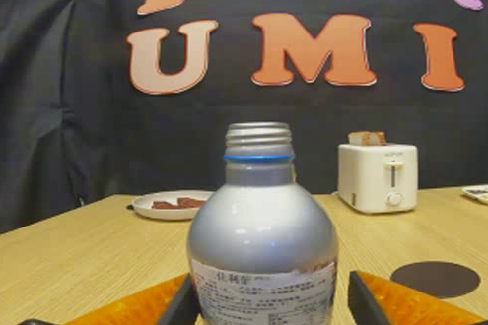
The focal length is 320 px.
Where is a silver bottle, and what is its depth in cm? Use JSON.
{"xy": [261, 245], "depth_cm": 12.0}
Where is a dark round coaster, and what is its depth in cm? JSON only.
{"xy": [446, 280], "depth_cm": 28.1}
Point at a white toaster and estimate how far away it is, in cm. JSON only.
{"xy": [376, 166], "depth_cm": 56.1}
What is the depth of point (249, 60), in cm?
91.1
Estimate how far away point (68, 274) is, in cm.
31.9
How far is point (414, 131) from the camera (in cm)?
88.7
